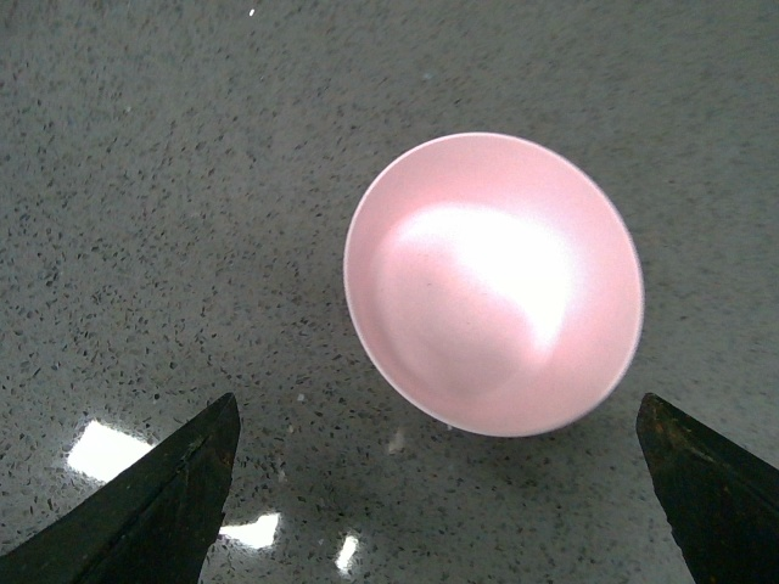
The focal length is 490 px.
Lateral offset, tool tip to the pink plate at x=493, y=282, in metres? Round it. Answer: Something like 0.04 metres right.
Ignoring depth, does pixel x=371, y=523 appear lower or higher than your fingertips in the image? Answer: Pixel x=371, y=523 is lower in the image.
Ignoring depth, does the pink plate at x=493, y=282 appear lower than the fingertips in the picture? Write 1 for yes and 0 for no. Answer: 0.
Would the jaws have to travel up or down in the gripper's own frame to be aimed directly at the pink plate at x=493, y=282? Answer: Move the gripper down.
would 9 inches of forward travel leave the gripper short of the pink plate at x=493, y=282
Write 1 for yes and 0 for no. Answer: 0
